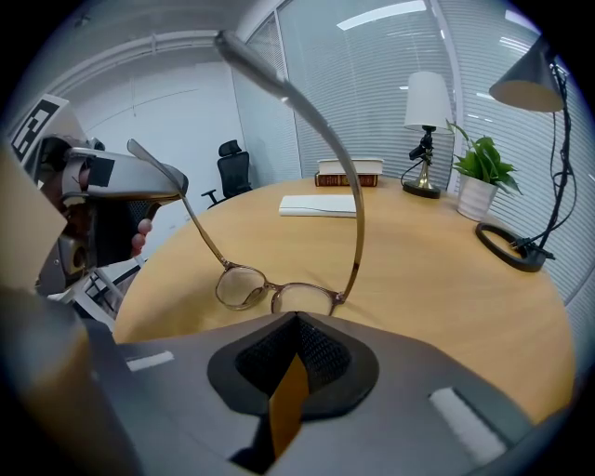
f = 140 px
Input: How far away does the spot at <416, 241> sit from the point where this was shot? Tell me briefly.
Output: The spot at <416, 241> sits about 17.6 centimetres away.
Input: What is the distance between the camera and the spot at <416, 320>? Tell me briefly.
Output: It's about 9.0 centimetres away.
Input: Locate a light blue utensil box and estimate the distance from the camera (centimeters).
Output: I don't see a light blue utensil box.
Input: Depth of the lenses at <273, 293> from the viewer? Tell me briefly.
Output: Around 14.0 centimetres.
